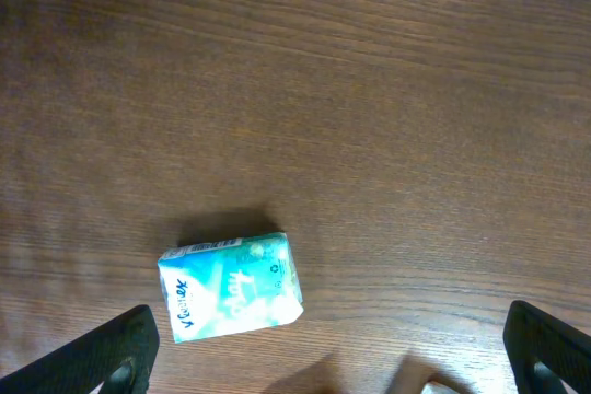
What's the remaining forward stroke to the teal packet at (x=229, y=279)? A rough figure will do.
approx. 9 cm
To center the gripper on the teal packet at (x=229, y=279), go left or right?
left
